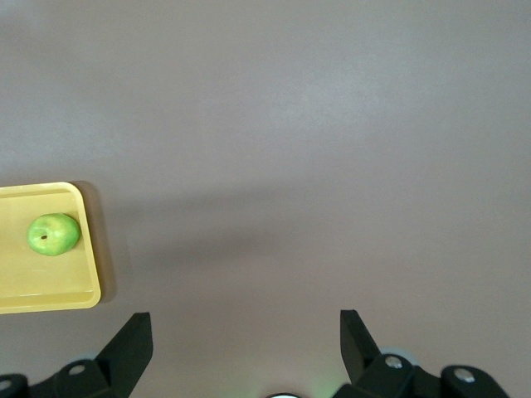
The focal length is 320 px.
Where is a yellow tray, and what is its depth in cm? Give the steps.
Pixel: (37, 282)
Opposite edges: (42, 184), (51, 309)
Apparent span = sqrt((51 - 42)^2 + (309 - 184)^2) = 125 px
True span: about 26.3 cm
Distance from the camera = focal length * true span / apparent span = 320 * 26.3 / 125 = 67.3 cm
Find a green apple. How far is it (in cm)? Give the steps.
Pixel: (54, 232)
Opposite edges: (43, 215), (63, 253)
Apparent span = sqrt((63 - 43)^2 + (253 - 215)^2) = 43 px
True span: about 8.0 cm
Distance from the camera = focal length * true span / apparent span = 320 * 8.0 / 43 = 59.5 cm
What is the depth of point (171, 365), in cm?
70.2
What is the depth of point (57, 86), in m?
0.605
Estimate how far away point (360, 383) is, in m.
0.094
